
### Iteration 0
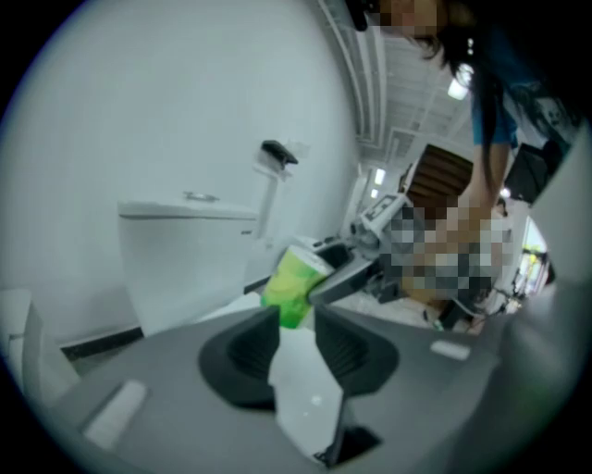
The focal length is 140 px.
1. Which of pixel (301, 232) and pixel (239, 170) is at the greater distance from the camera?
pixel (301, 232)
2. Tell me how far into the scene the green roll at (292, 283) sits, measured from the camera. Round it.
approx. 17 centimetres
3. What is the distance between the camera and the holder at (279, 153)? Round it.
approx. 78 centimetres

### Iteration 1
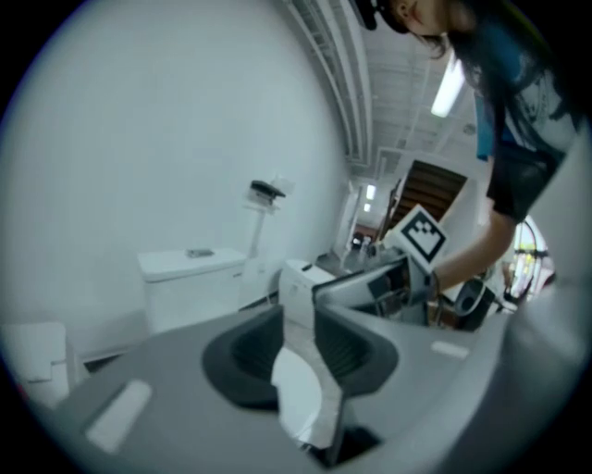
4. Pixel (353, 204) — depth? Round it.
approx. 346 centimetres
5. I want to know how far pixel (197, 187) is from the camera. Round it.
approx. 56 centimetres
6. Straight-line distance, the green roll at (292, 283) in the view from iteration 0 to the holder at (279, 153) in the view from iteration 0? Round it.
approx. 85 centimetres
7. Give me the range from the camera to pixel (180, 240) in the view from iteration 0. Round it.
approx. 23 centimetres
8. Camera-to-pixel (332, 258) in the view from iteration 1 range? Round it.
approx. 338 centimetres
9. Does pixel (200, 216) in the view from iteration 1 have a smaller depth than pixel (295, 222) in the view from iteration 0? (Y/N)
Y
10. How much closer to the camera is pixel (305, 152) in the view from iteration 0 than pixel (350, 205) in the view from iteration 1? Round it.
270 centimetres
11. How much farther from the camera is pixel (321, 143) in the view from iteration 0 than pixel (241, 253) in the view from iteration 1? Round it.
70 centimetres
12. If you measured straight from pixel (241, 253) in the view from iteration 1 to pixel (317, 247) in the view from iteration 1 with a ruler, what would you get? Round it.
approx. 199 centimetres
